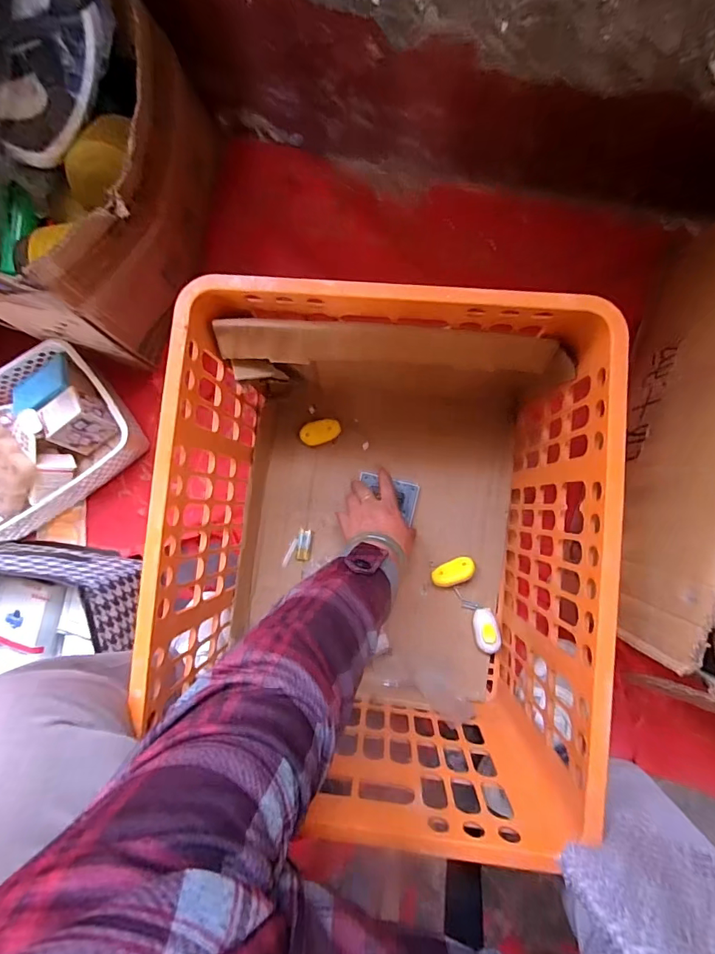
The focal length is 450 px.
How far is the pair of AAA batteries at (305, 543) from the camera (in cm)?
65.8
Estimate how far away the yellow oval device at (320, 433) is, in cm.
65.2
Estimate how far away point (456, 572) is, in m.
0.62
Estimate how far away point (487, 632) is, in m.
0.61
